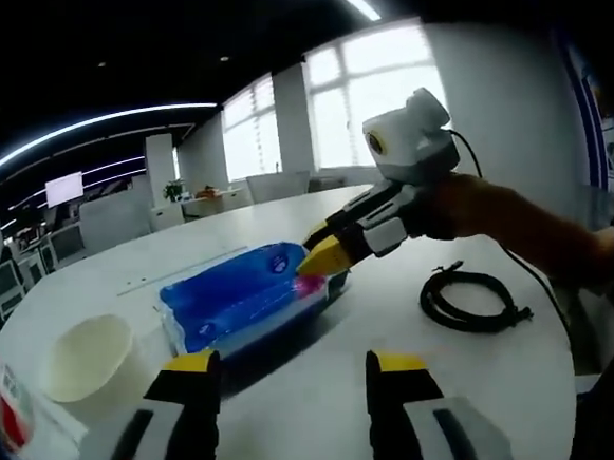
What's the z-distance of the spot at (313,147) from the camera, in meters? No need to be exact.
approximately 2.83 meters
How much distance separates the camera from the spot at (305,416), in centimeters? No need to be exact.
approximately 11 centimeters
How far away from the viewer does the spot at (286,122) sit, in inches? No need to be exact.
approximately 118 inches
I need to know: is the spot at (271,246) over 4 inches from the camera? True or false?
true
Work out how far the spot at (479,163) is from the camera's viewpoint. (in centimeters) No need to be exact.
approximately 159 centimeters
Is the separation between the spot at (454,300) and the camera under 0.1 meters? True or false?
false
